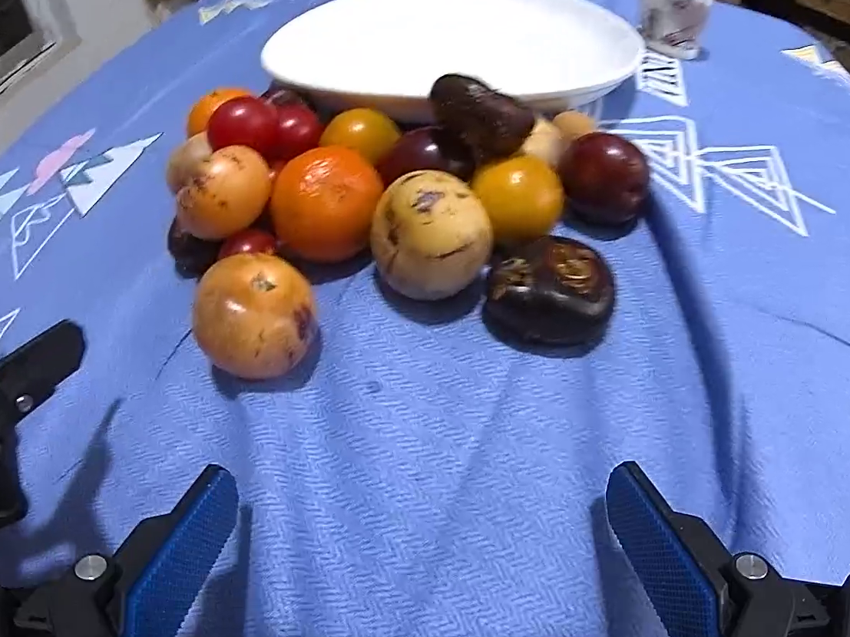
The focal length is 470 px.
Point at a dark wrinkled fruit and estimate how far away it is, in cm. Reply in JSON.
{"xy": [550, 291], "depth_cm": 14.9}
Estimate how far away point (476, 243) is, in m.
0.150
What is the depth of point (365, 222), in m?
0.175
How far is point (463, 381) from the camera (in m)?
0.157
